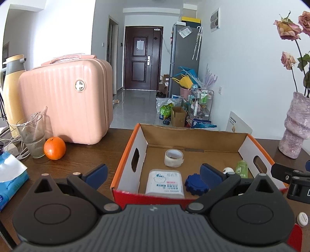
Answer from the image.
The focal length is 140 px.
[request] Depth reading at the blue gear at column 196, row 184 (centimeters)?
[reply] 26.3
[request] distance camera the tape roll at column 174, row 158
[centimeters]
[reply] 34.6
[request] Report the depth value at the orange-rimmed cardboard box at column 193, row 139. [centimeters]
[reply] 38.6
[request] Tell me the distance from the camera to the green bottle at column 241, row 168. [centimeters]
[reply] 28.2
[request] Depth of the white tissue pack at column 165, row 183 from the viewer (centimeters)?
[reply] 23.0
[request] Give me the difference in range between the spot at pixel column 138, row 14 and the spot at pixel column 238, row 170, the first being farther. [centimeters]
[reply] 308.9
